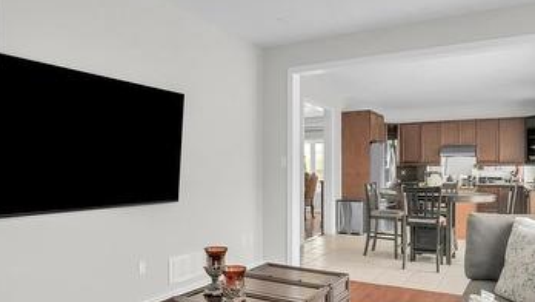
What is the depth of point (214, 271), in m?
2.143
